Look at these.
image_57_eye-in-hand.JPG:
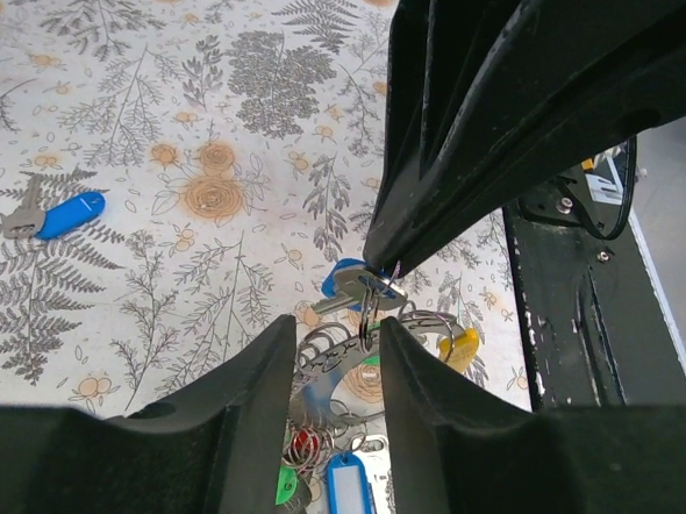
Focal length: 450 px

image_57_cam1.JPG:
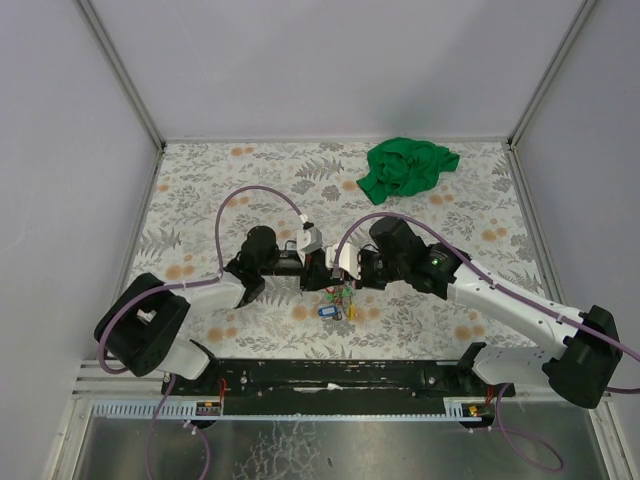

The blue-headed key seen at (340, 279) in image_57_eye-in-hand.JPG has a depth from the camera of 16.0 cm.
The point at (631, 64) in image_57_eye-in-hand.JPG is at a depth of 7.9 cm.
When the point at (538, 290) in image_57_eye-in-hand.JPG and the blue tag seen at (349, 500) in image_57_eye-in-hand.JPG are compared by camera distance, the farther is the point at (538, 290) in image_57_eye-in-hand.JPG.
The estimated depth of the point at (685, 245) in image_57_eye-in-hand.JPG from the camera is 40.7 cm.
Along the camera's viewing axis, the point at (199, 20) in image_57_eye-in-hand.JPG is 45.3 cm out.
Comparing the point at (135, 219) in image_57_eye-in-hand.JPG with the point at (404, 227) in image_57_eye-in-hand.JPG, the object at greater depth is the point at (135, 219) in image_57_eye-in-hand.JPG.
